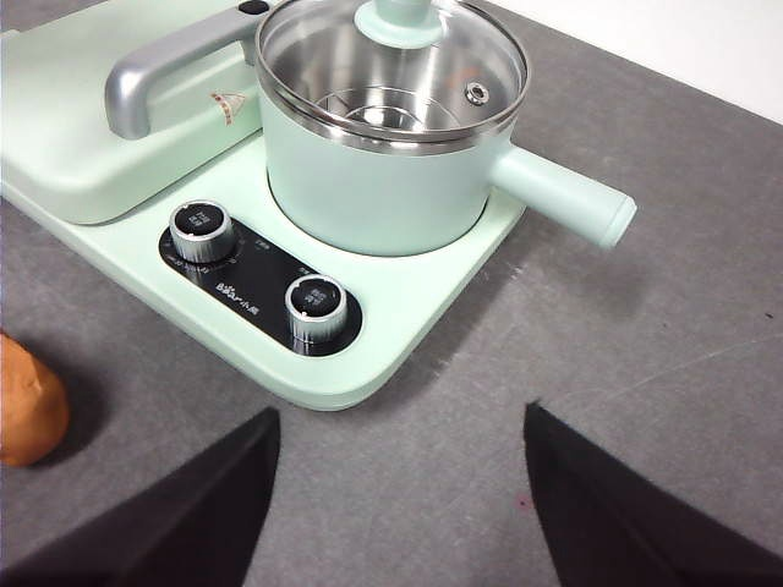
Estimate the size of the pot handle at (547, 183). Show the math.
True span ≈ 7.9 cm
Opposite edges: (499, 157), (626, 227)
Apparent span = sqrt((626 - 499)^2 + (227 - 157)^2) = 145 px
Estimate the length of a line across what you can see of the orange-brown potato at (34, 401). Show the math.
True span ≈ 5.3 cm
Opposite edges: (34, 357), (34, 461)
Apparent span = 461 - 357 = 104 px
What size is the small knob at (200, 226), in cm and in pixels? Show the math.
True span ≈ 3.7 cm
Opposite edges: (194, 202), (210, 262)
Apparent span = sqrt((210 - 194)^2 + (262 - 202)^2) = 62 px
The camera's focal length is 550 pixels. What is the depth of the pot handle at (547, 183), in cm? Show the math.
Depth = focal length * true span / apparent span = 550 * 7.9 / 145 = 30.0 cm
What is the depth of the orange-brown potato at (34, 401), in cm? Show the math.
Depth = focal length * true span / apparent span = 550 * 5.3 / 104 = 28.0 cm
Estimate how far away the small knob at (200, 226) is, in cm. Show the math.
Depth = focal length * true span / apparent span = 550 * 3.7 / 62 = 32.8 cm
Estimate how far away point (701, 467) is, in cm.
34.1
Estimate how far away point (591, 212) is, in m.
0.300
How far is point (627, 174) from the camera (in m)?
0.513
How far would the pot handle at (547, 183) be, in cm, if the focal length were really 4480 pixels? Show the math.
Depth = focal length * true span / apparent span = 4480 * 7.9 / 145 = 244.1 cm
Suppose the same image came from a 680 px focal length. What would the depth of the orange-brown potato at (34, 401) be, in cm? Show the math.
Depth = focal length * true span / apparent span = 680 * 5.3 / 104 = 34.7 cm
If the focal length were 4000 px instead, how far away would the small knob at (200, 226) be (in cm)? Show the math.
Depth = focal length * true span / apparent span = 4000 * 3.7 / 62 = 238.7 cm
